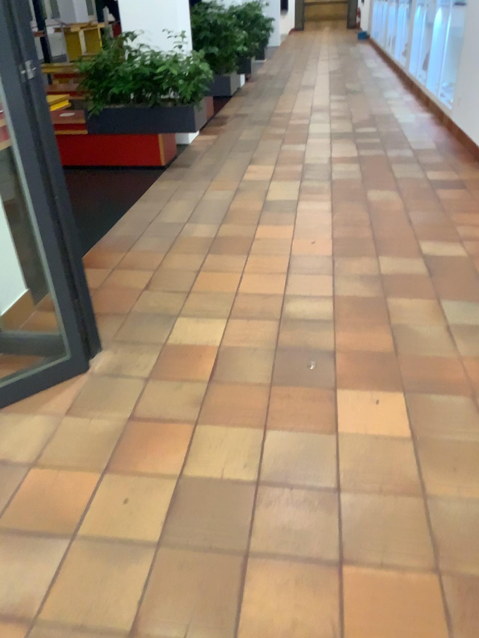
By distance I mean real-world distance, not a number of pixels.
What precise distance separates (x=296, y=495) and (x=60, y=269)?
45.9 inches

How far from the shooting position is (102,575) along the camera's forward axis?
1.42m

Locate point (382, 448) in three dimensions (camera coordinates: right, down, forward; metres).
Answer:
(0.49, 0.46, 1.79)

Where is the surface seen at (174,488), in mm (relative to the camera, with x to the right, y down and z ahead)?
(-203, 562, 1677)

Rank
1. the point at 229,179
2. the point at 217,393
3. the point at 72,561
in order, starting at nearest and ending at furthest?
the point at 72,561, the point at 217,393, the point at 229,179

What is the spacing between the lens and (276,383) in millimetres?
2119

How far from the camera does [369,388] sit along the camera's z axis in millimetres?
2076

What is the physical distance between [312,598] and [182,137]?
4.23 meters

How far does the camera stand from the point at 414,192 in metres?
4.12

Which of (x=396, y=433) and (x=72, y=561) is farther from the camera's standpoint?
(x=396, y=433)

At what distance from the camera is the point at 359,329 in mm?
2451

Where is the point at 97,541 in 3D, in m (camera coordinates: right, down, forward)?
(-0.41, 0.66, 1.52)

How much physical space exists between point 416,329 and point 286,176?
2505mm

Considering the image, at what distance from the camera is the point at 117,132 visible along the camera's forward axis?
4.63 metres

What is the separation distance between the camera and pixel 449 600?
1330 mm

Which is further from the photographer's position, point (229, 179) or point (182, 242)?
point (229, 179)

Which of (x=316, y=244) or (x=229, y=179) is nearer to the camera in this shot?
(x=316, y=244)

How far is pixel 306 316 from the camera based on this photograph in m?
2.56

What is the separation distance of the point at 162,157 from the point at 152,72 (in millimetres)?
743

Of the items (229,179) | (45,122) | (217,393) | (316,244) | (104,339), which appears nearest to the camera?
(45,122)

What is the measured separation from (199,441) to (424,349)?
108 centimetres

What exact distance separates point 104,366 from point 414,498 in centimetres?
133

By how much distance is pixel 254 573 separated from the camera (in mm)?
1405
